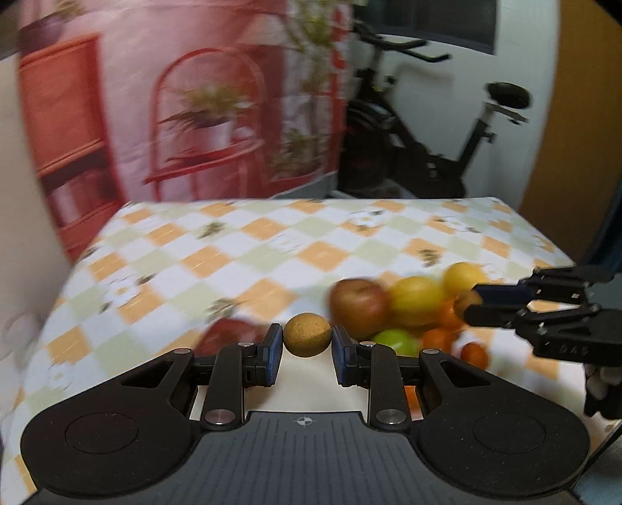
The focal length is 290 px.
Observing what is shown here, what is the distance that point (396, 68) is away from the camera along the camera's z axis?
4.277 ft

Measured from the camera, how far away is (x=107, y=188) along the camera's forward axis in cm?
61.3

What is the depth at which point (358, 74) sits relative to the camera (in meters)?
1.20

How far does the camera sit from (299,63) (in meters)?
0.93

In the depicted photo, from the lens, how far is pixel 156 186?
2.467 feet

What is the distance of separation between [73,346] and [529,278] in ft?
1.58

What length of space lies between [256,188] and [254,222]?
656 millimetres

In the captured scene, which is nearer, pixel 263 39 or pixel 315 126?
pixel 263 39

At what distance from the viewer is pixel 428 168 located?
3.961 ft

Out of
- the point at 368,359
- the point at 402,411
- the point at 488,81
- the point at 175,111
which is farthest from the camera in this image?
the point at 488,81

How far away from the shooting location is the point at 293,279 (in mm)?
362

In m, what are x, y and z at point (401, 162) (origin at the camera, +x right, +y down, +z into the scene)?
(0.479, -0.490, 1.324)

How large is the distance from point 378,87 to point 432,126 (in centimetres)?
38.5

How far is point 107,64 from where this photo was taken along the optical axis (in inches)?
17.62

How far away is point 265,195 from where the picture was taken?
1.13 meters

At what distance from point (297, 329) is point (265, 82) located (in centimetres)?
98.0

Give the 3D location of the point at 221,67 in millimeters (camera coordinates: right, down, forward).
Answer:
(-250, -587, 705)

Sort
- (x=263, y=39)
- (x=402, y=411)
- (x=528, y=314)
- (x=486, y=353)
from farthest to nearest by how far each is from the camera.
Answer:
(x=263, y=39)
(x=486, y=353)
(x=528, y=314)
(x=402, y=411)

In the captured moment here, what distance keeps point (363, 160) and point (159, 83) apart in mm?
1080

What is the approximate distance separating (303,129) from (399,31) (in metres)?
0.99

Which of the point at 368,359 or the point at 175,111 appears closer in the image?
the point at 368,359

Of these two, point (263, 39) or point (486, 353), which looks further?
point (263, 39)

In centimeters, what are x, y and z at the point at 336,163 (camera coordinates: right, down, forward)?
(16.1, -50.0, 141.1)
